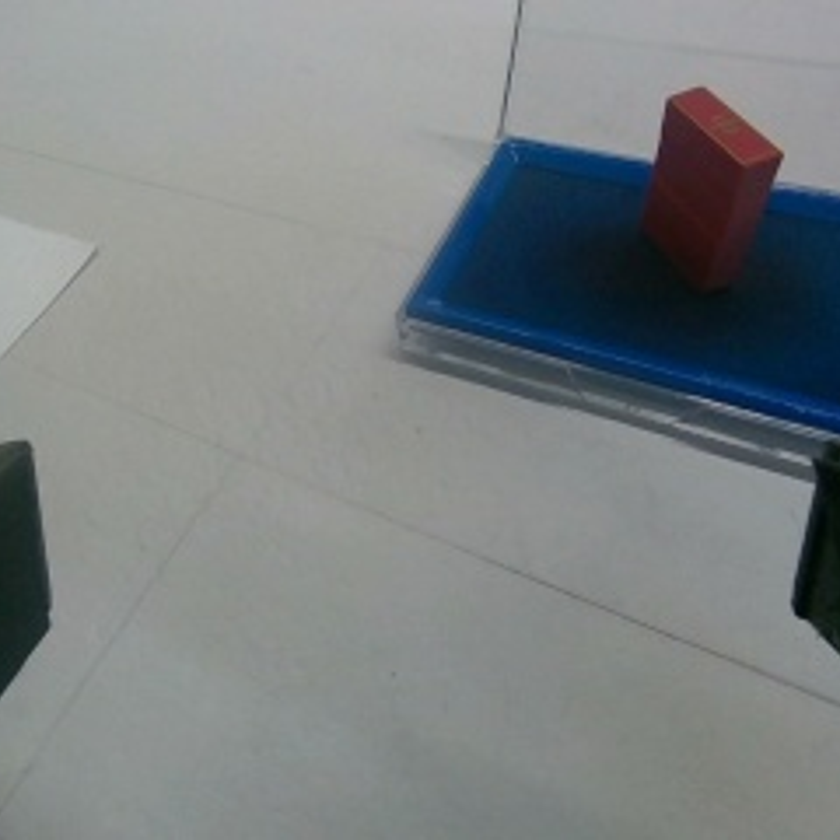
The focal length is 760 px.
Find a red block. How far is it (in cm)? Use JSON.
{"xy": [719, 162], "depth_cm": 18.2}
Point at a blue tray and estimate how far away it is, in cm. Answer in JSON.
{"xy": [810, 348], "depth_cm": 19.4}
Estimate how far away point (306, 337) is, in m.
0.241
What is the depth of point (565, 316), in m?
0.211
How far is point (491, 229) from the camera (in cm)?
23.6
